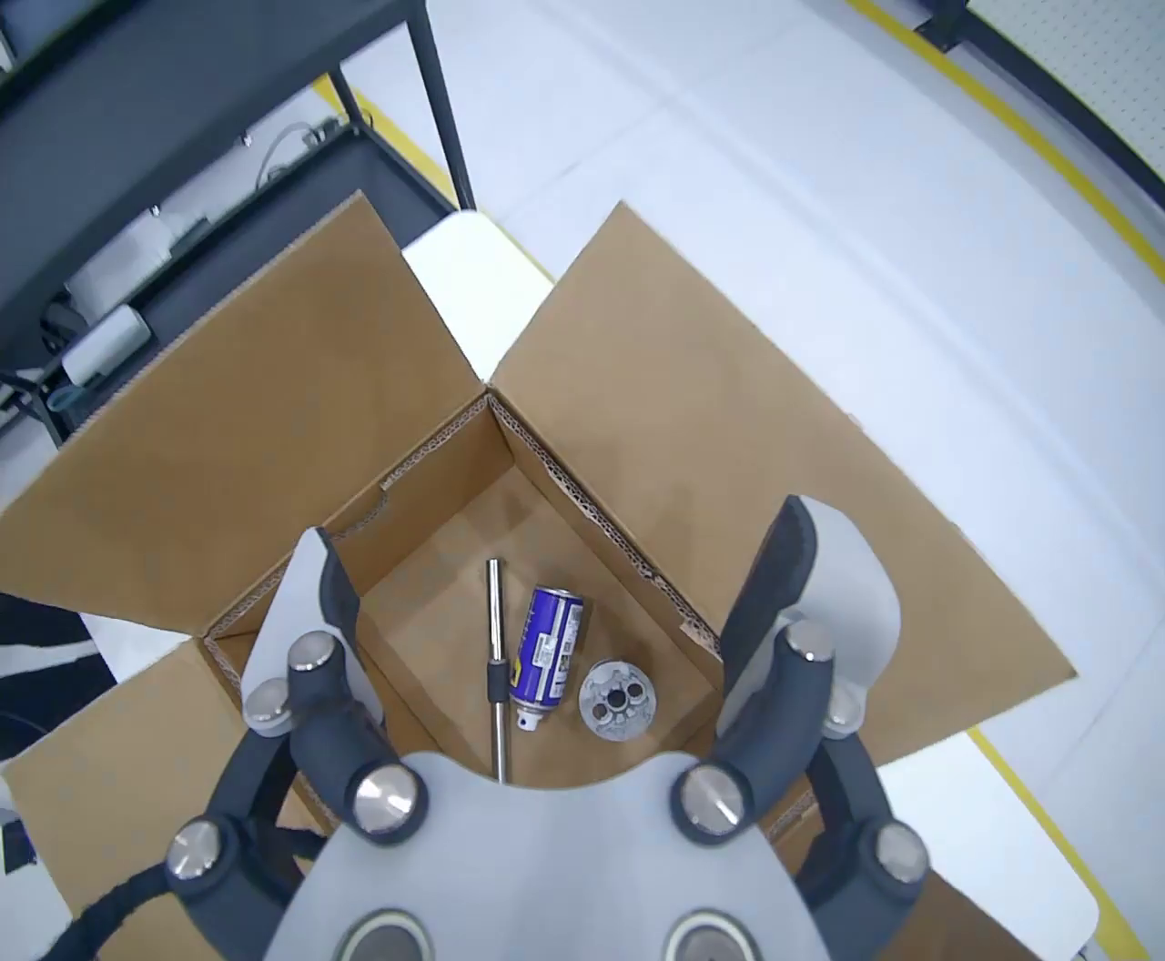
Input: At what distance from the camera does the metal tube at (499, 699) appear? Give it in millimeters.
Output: 365mm
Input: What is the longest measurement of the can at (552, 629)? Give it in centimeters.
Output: 12.2cm
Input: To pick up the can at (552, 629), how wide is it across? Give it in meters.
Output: 0.043m
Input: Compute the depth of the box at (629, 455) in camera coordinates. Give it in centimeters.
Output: 23.8cm
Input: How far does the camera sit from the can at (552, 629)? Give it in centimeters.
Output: 34.2cm
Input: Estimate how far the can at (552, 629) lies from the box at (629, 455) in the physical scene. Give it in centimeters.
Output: 17.2cm
